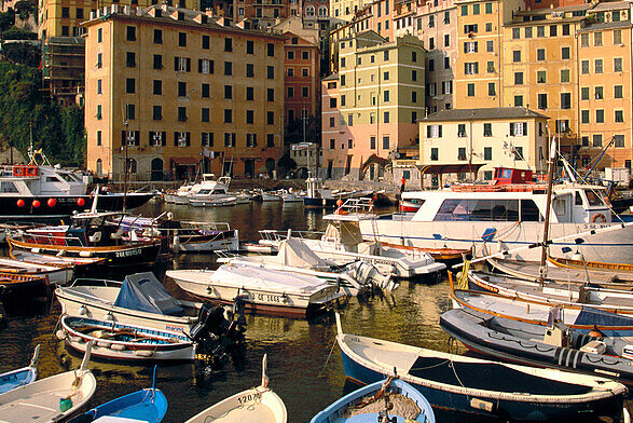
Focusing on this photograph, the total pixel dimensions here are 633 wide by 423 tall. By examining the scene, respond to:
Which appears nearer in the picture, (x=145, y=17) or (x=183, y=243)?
(x=183, y=243)

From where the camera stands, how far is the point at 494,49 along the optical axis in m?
61.1

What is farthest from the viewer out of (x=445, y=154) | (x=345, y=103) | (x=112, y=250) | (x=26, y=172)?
(x=345, y=103)

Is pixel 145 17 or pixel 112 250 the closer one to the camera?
pixel 112 250

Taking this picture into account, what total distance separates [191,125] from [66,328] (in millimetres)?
48731

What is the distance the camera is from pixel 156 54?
198 ft

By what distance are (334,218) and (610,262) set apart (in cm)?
1758

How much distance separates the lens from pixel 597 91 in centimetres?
5659

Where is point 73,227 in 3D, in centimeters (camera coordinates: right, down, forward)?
(-1016, 56, 2711)

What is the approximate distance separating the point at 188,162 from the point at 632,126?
1687 inches

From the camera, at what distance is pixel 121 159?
194 ft

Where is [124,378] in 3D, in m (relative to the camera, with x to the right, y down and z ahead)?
(-4.14, 3.56, 14.30)

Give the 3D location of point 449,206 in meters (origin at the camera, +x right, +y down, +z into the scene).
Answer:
(5.60, -0.24, 25.88)

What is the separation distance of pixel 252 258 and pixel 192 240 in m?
8.22

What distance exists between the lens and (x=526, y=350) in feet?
42.1

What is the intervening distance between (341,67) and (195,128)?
18390mm

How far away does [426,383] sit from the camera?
1110 cm

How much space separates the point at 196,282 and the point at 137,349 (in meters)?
5.66

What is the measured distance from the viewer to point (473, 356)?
13637 millimetres

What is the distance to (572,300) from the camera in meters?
16.1

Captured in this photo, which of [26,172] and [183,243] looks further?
[26,172]

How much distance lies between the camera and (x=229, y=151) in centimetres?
6569

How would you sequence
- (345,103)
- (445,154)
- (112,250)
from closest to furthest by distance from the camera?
(112,250), (445,154), (345,103)
